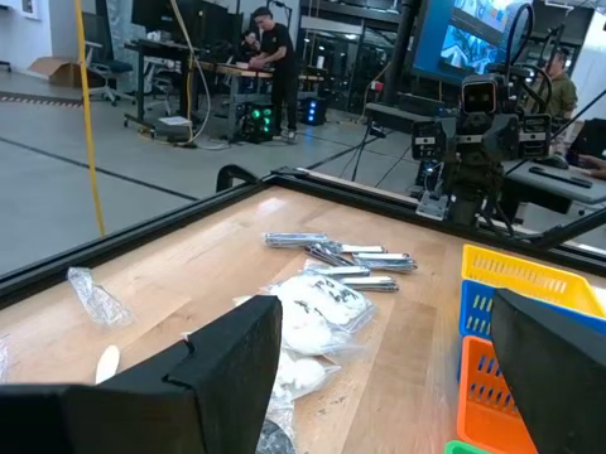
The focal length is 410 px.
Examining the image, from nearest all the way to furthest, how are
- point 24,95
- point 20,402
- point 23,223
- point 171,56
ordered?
point 20,402, point 23,223, point 171,56, point 24,95

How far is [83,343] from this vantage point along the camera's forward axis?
35.0 centimetres

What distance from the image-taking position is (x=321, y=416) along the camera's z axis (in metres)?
0.309

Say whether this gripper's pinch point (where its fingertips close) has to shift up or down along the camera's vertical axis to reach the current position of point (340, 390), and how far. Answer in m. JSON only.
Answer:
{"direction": "down", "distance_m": 0.116}

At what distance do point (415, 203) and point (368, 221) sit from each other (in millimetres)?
144

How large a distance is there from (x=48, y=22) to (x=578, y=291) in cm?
527.4

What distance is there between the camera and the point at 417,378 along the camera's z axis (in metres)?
0.362

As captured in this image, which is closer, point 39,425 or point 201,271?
point 39,425

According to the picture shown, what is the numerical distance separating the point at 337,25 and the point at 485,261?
4.021 meters

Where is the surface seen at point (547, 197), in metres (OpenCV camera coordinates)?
(0.623, -0.076, 0.977)

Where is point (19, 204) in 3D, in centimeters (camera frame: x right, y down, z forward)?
(-140.2, -10.9, 218.5)

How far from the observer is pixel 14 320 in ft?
1.202

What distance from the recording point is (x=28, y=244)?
184.1 cm

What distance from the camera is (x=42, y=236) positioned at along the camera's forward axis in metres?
1.913

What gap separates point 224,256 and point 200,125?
354.5cm

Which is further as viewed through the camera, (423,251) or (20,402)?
(423,251)

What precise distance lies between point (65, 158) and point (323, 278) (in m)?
2.916

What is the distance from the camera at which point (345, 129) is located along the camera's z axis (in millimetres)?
4194

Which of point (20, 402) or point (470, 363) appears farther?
point (470, 363)

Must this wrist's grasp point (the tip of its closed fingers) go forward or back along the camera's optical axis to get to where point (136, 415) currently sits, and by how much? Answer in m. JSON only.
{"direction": "back", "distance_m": 0.060}

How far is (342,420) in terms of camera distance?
307mm

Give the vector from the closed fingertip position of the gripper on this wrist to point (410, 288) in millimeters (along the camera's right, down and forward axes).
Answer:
(121, 60, 418)

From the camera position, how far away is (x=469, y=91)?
1.788ft

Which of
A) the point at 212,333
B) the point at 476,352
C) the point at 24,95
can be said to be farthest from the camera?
the point at 24,95

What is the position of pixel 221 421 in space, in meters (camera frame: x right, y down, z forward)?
(-0.013, 0.033, 0.070)

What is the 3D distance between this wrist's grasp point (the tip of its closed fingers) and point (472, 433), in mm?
267

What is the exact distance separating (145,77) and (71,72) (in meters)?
1.172
